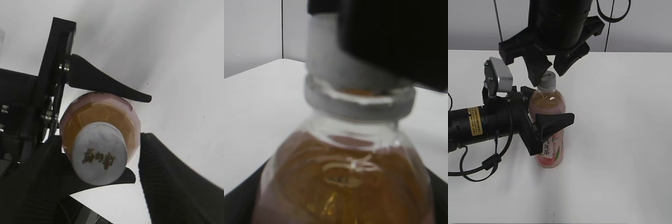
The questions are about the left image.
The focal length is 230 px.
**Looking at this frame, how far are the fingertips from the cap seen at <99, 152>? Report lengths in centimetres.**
0.4

